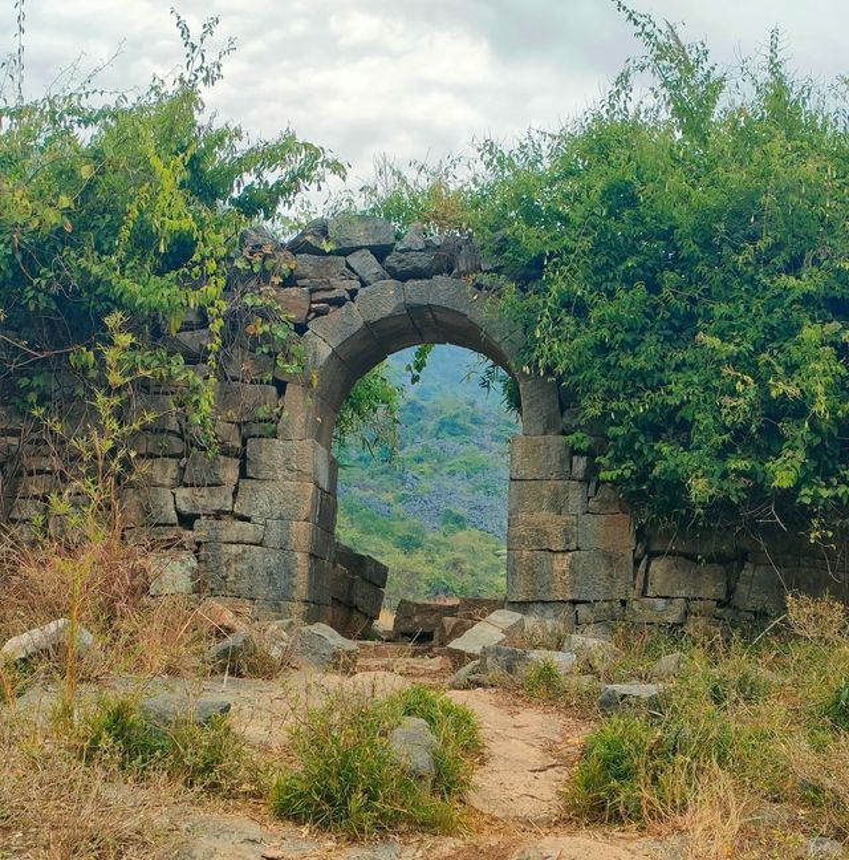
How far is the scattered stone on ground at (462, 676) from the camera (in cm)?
721.1
